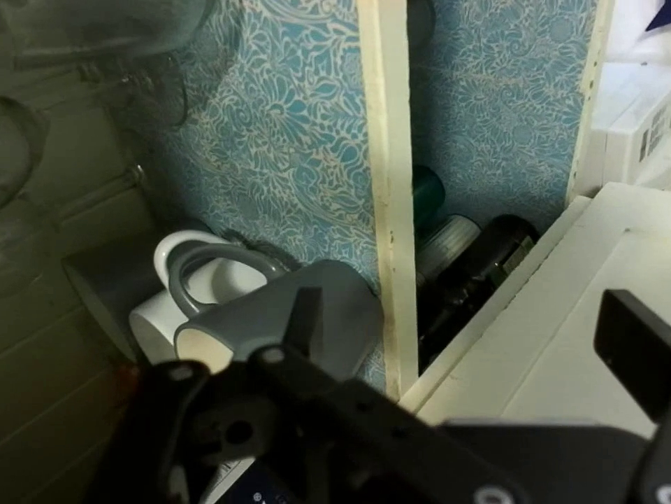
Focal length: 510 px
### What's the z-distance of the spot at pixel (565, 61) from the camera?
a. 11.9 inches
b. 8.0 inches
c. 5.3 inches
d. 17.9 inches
d.

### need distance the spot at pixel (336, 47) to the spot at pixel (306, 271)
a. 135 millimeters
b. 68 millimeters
a.

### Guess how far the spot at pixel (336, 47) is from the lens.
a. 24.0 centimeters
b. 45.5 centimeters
a.

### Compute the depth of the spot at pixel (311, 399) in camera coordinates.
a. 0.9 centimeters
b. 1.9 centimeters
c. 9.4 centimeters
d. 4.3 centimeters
c.

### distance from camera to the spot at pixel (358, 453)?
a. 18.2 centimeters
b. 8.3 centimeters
b.

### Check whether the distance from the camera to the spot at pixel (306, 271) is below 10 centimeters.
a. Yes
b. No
b.

